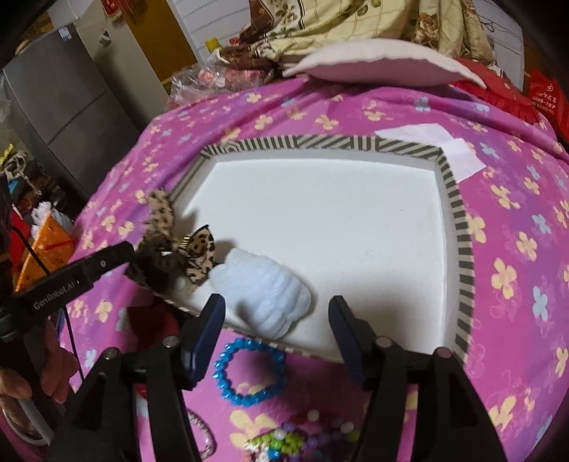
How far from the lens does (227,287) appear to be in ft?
0.506

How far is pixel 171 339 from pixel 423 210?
0.757 feet

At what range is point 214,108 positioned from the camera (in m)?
0.543

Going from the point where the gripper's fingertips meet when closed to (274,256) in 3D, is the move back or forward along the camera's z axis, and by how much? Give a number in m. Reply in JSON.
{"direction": "forward", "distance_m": 0.077}

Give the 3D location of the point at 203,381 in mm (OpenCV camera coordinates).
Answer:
(-63, 123, 159)

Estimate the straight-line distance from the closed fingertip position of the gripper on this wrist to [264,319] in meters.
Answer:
0.018

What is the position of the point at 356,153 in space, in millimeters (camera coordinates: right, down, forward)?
(98, -108, 233)

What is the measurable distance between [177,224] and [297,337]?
0.713ft

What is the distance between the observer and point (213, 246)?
0.184m

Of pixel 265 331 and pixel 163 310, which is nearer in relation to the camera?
pixel 265 331

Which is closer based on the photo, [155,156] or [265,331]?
[265,331]

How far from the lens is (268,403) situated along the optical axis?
13.7 centimetres

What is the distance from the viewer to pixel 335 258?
186 mm

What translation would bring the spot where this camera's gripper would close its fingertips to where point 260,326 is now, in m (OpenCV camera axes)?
(-0.010, 0.019, 0.007)

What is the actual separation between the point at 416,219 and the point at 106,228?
507mm

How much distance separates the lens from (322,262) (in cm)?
18.8

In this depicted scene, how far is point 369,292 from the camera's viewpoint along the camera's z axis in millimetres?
161

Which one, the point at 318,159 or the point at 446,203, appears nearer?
the point at 446,203

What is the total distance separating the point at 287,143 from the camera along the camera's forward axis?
0.258 metres

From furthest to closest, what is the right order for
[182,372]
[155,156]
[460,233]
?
[155,156], [460,233], [182,372]

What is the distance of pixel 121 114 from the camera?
95.0 centimetres

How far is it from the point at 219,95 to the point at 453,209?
0.791 metres

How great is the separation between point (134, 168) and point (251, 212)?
46.8cm

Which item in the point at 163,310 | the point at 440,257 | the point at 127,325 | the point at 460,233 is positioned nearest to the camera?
the point at 460,233

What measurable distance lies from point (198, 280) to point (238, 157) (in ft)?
0.640

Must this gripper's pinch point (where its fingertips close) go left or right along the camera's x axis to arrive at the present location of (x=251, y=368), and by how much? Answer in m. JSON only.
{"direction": "left", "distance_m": 0.020}

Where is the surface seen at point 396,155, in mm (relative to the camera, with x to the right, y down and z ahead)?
(142, -102, 210)
